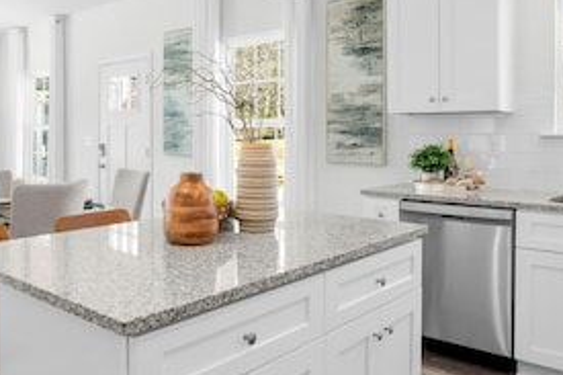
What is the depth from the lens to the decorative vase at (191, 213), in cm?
178.4
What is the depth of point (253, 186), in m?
1.948
